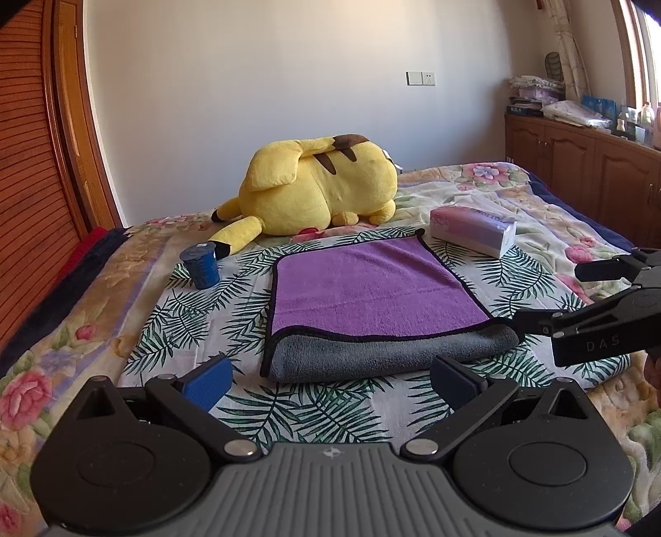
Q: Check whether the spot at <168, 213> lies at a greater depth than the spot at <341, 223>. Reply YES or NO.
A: YES
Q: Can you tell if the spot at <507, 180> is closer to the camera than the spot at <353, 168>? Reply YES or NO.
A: NO
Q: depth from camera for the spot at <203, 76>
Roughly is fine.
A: 125 centimetres
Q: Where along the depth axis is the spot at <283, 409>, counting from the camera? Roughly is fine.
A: 29 centimetres
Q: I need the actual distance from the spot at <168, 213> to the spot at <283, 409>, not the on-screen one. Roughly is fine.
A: 175 centimetres
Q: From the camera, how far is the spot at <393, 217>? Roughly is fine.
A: 74 centimetres
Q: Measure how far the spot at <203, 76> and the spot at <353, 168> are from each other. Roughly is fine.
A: 126 centimetres
